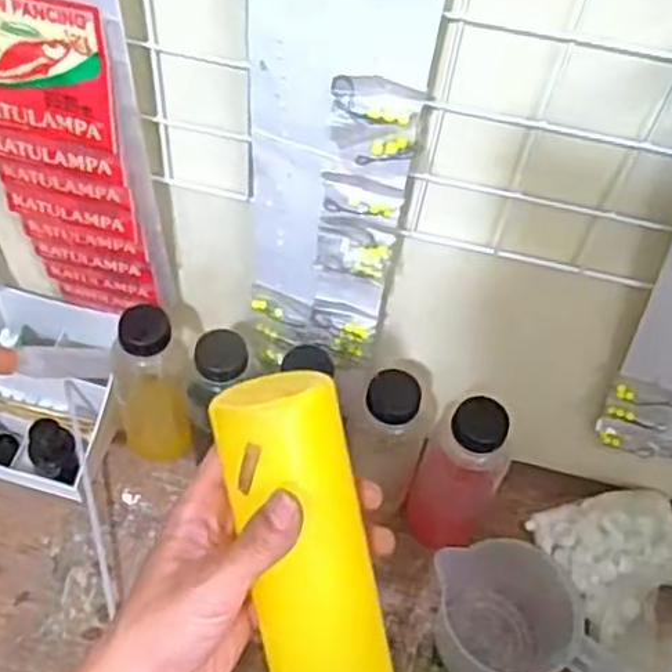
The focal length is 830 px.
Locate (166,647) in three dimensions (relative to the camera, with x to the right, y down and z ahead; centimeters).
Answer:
(-7.5, 13.7, 36.8)

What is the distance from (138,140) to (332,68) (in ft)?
0.491

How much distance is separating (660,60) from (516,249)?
166 millimetres

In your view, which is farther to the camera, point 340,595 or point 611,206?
point 611,206

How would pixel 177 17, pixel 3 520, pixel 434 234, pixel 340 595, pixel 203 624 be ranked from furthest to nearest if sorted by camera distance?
pixel 3 520 → pixel 434 234 → pixel 177 17 → pixel 340 595 → pixel 203 624

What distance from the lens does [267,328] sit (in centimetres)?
68.8

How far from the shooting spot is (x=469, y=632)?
72.4 cm

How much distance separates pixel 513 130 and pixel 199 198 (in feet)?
0.789

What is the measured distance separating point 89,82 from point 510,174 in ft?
0.854

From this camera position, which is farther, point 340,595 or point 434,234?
point 434,234

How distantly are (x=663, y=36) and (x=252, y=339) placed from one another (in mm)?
410

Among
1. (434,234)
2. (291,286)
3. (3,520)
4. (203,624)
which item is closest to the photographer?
(203,624)

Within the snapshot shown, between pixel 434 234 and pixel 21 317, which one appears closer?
pixel 434 234

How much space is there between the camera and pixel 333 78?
0.450 metres

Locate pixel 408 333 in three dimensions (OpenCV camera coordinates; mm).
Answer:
(62, -2, 715)

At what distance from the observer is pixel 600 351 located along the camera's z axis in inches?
26.60

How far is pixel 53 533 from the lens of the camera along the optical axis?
0.733 metres

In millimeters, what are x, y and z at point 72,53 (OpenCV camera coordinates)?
(-150, -161, 466)

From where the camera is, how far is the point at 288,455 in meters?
0.385

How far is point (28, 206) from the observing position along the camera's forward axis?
0.597 m

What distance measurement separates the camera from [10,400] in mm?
804

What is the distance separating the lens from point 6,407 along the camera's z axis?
79.6cm

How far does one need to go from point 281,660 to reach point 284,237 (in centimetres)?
28.1
